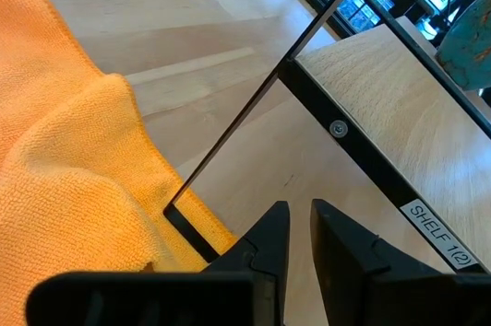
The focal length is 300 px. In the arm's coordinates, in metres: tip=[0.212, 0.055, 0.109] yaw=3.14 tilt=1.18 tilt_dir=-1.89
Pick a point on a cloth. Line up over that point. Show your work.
Cloth: pixel (51, 169)
Spot straight below the gripper: (162, 300)
Gap right in the picture ≈ -0.086 m
Gap up in the picture ≈ 0.051 m
Picture right, in the arm's axes = (cos(yaw), sin(yaw)) = (cos(3.14), sin(3.14)) = (-1.000, 0.002)
Picture up, in the arm's axes = (-sin(yaw), cos(yaw)) = (-0.002, -1.000)
Move = gap right * picture right + gap up * picture up = -0.086 * (-1.000, 0.002) + 0.051 * (-0.002, -1.000) = (0.086, -0.051) m
Goal = tip + move = (0.212, 0.055) + (0.086, -0.051) = (0.298, 0.004) m
Length of the move = sqrt(0.086^2 + (-0.051)^2) = 0.100 m
Already lined up (within 0.02 m)? 0.100 >= 0.02, so no
